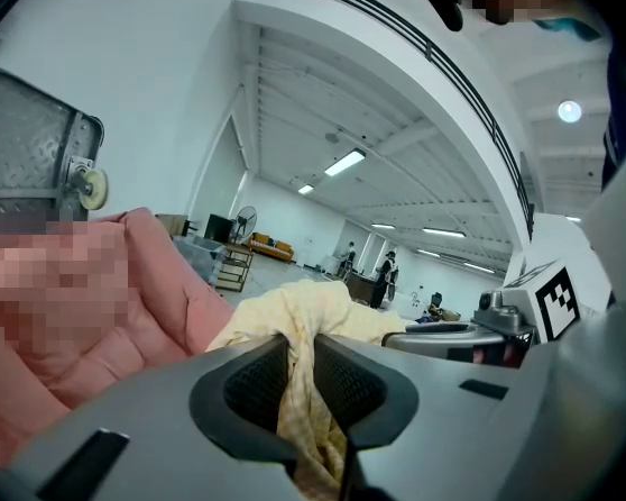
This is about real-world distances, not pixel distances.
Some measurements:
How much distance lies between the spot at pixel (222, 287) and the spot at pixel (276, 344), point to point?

Roughly 285 cm.

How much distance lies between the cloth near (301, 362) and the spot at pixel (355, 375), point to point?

Roughly 4 cm.

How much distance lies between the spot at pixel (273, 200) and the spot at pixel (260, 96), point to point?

Roughly 317 cm.

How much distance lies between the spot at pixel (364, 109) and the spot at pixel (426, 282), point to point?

Roughly 592 cm.

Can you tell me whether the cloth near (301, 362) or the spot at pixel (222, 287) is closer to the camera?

The cloth near (301, 362).

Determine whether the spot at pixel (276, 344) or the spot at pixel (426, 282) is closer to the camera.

The spot at pixel (276, 344).

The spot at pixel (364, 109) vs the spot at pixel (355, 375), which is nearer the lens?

The spot at pixel (355, 375).

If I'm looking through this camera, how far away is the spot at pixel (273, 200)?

Roughly 493 cm.

